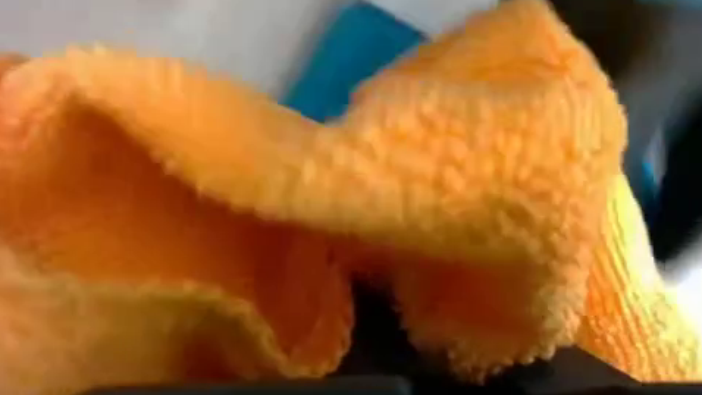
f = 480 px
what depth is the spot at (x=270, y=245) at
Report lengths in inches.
2.8 inches
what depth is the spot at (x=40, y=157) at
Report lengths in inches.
2.6 inches
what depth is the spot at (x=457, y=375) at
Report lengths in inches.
2.6 inches
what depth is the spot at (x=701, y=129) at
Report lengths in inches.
4.5 inches
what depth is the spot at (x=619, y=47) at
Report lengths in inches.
4.1 inches
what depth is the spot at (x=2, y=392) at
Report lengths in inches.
2.5 inches
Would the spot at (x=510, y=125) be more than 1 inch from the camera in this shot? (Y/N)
Y
